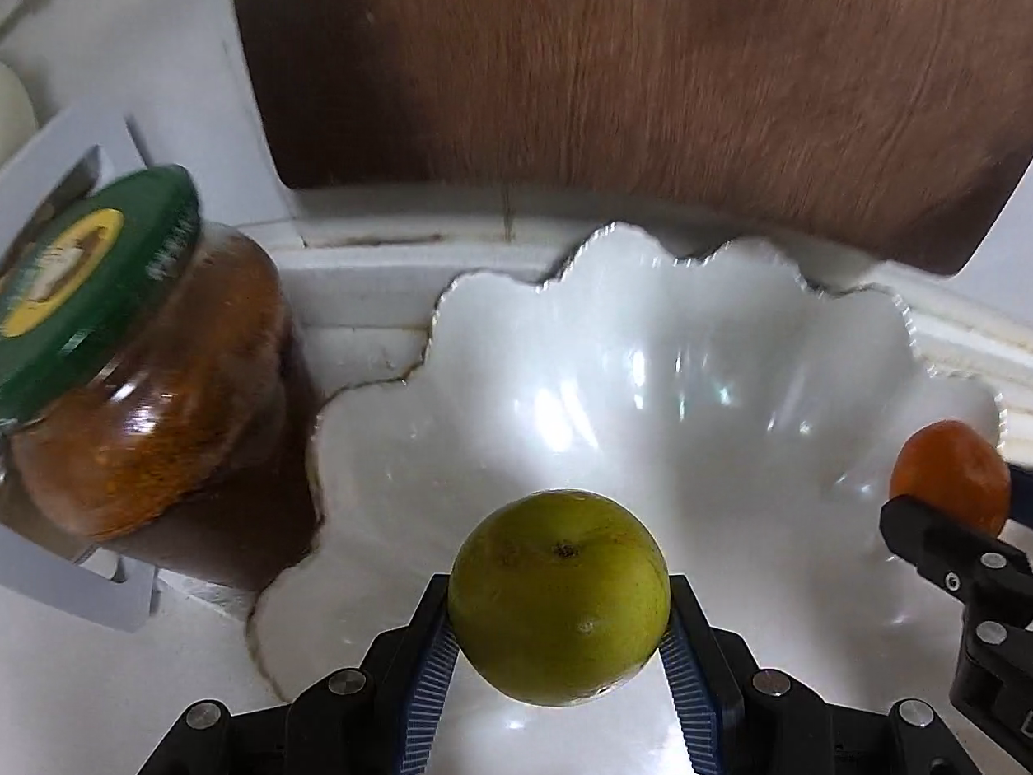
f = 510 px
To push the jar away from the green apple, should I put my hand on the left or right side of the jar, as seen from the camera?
right

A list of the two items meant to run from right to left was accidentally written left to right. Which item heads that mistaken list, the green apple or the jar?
the jar

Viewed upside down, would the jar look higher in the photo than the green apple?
no

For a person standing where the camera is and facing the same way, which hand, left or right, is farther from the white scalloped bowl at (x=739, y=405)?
left

